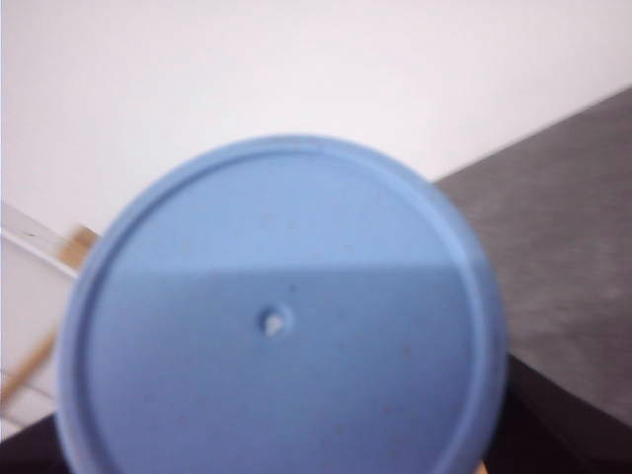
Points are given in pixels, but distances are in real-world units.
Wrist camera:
Operator: Report the point-to-point distance between pixel x=139, y=227 and pixel x=327, y=98. Reply in plain English.
Robot: Close to 0.636 m.
Operator: how far away is pixel x=537, y=363 from the camera in this shot
Reply in plain English.
Robot: Approximately 0.376 m.
Operator: Tell me the distance from the camera to pixel x=452, y=340. Reply in plain English.
Robot: I'd estimate 0.058 m.
